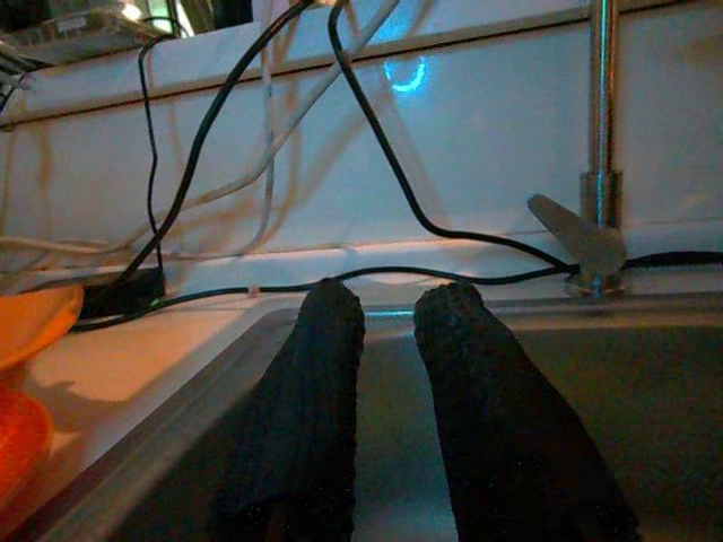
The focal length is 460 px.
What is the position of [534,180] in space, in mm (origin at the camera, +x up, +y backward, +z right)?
(67, -356, 142)

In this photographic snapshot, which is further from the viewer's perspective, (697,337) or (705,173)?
(705,173)

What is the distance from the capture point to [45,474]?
213mm

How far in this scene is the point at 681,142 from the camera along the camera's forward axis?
1.052 ft

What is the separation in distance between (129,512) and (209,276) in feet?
0.89

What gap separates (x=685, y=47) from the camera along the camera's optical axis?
0.30m

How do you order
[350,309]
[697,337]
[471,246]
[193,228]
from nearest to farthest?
1. [350,309]
2. [697,337]
3. [471,246]
4. [193,228]

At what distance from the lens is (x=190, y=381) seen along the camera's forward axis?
0.28 m

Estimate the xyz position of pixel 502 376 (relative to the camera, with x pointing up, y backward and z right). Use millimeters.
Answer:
(-17, -70, 23)

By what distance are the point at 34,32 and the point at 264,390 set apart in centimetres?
45.4

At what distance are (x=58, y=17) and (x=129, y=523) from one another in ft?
1.29

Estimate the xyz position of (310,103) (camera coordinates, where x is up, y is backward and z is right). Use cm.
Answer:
(11.7, -32.7, -3.3)

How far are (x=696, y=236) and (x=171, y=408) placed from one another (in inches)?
14.95

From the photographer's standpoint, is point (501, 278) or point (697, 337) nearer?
point (697, 337)

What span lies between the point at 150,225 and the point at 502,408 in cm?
44.0

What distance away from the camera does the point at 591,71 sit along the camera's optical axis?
0.952 feet

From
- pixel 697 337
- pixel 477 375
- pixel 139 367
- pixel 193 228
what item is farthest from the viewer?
pixel 193 228

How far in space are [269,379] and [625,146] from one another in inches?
13.86

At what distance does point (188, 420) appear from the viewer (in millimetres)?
242

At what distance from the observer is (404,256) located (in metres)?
0.39

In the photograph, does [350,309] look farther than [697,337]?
No

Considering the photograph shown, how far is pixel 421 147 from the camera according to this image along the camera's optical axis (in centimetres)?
37.7

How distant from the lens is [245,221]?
1.438 feet
